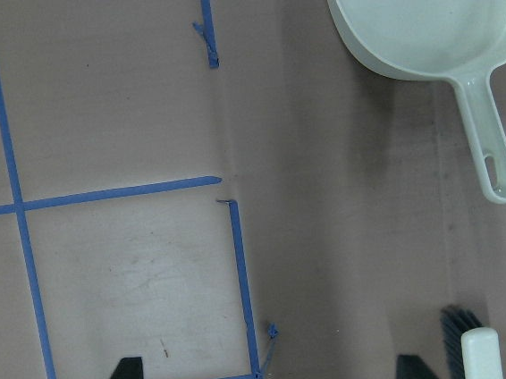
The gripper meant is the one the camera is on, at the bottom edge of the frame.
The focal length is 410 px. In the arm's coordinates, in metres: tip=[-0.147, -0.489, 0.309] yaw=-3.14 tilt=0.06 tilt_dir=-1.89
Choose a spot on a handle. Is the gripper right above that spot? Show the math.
Handle: at (500, 182)
Spot straight below the gripper: (248, 251)
Error right in the picture ≈ 0.234 m
Error up in the picture ≈ 0.073 m
Picture right, in the arm's axes = (cos(yaw), sin(yaw)) = (cos(-3.14), sin(-3.14)) = (-1.000, -0.002)
Picture up, in the arm's axes = (-sin(yaw), cos(yaw)) = (0.002, -1.000)
Move = error right × picture right + error up × picture up = 0.234 × (-1.000, -0.002) + 0.073 × (0.002, -1.000) = (-0.234, -0.073) m
Goal = tip + move = (-0.147, -0.489) + (-0.234, -0.073) = (-0.381, -0.562) m
Length of the move = √((-0.234)² + (-0.073)²) = 0.245 m
Lined up (within 0.02 m)? 0.245 ≥ 0.02, so no
